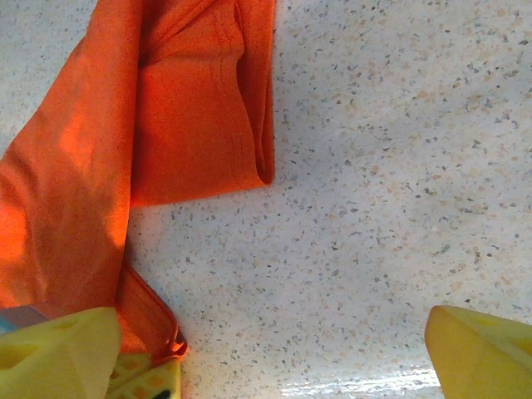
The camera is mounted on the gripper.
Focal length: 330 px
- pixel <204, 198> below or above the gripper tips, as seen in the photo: Above.
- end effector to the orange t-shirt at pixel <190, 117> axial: 13.4cm.
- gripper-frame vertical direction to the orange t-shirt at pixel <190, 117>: Up.
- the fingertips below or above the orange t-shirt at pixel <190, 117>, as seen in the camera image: Below.
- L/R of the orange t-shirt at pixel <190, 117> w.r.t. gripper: Left.
